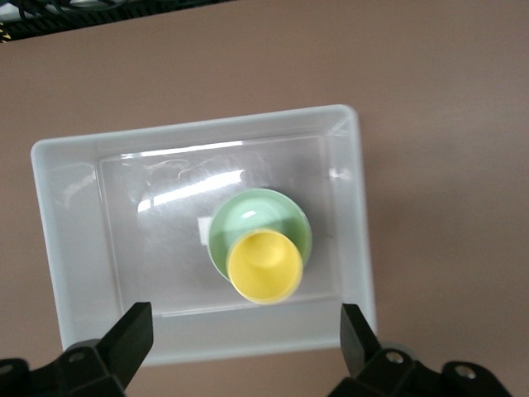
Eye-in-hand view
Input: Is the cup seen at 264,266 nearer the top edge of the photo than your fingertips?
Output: yes
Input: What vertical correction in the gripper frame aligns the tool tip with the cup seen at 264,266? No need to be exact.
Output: down by 1 in
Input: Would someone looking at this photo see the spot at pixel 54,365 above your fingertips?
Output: no
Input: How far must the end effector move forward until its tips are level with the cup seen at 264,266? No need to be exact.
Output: 8 in
